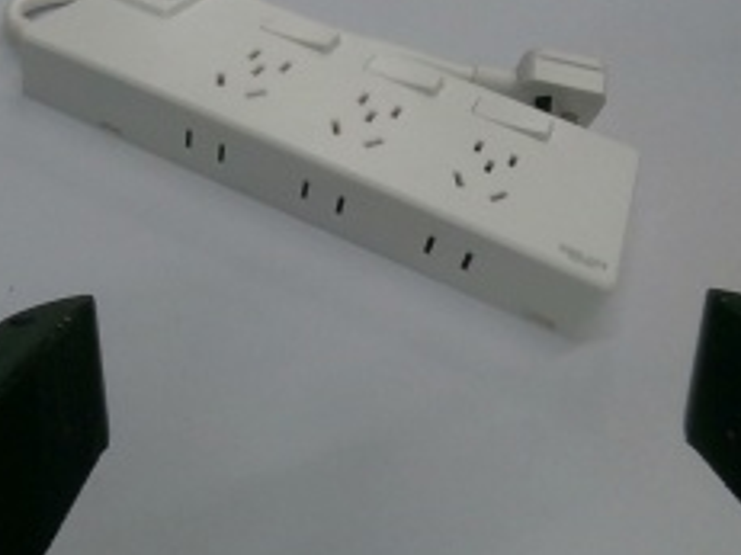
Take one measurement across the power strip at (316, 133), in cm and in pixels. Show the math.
Actual span ≈ 21.5 cm
Edge pixels: (23, 68), (630, 204)
Span in the image = √((630 − 23)² + (204 − 68)²) = 622 px
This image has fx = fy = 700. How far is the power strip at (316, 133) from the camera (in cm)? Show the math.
Distance from the camera = focal length × actual span / span in the image = 700 × 21.5 / 622 = 24.2 cm
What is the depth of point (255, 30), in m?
0.267
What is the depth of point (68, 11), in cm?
25.2
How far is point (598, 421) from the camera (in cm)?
19.9
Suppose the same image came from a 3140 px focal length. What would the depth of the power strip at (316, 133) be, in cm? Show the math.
Distance from the camera = focal length × actual span / span in the image = 3140 × 21.5 / 622 = 108.5 cm
